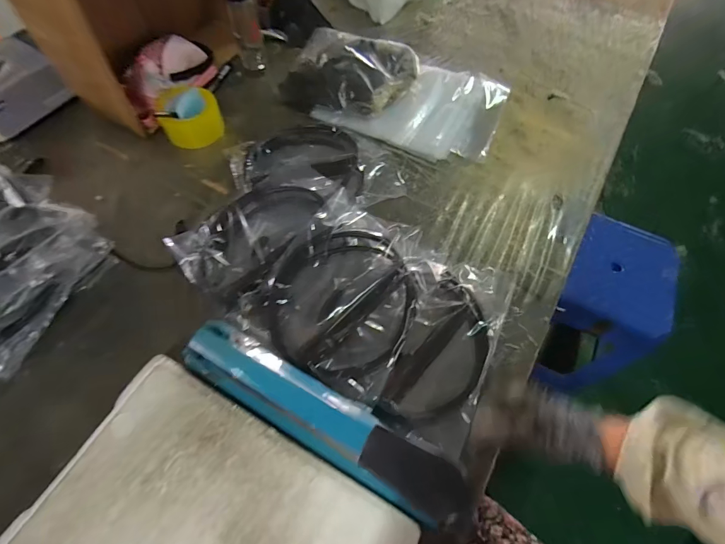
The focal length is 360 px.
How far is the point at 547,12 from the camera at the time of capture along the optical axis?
988mm

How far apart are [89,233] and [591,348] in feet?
4.815

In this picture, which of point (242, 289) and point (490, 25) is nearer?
point (242, 289)

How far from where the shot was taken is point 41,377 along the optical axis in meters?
0.529

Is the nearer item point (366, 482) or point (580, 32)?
point (366, 482)

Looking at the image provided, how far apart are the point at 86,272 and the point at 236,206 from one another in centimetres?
25.6

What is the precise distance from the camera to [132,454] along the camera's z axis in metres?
0.435

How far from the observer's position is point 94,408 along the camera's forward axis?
0.548 metres

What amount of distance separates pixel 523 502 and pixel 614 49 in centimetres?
135.0

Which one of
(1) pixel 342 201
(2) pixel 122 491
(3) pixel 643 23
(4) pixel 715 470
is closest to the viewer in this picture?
(4) pixel 715 470

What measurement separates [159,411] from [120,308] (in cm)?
23.2

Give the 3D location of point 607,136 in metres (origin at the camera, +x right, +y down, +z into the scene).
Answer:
(0.545, -0.301, 0.804)

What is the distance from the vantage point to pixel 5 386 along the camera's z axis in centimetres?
50.1

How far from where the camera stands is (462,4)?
100.8 cm

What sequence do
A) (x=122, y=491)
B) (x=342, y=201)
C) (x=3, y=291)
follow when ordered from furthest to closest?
(x=342, y=201), (x=3, y=291), (x=122, y=491)

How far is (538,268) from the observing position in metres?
0.635

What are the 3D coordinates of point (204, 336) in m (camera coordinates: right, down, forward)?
(-0.200, 0.082, 0.460)

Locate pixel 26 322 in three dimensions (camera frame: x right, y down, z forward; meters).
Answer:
(-0.479, 0.072, 0.517)

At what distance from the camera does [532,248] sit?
0.652 meters

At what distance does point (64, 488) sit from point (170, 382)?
15.0 cm

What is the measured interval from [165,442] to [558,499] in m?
1.222

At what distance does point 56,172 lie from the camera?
70.9cm
